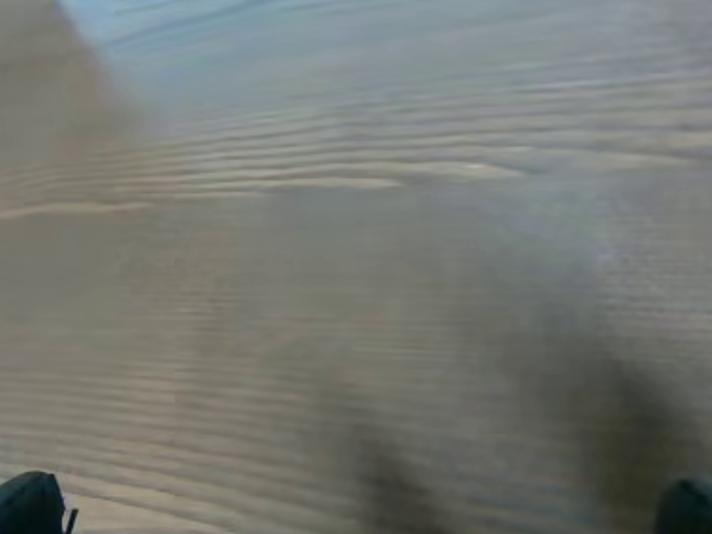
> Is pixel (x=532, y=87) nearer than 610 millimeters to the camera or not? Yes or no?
yes
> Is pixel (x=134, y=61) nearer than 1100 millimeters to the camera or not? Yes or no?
yes
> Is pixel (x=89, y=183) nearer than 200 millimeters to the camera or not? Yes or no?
no
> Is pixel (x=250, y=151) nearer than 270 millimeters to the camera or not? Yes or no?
no
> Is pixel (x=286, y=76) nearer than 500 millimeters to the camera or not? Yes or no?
yes
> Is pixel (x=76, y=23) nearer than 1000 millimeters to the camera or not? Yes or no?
yes
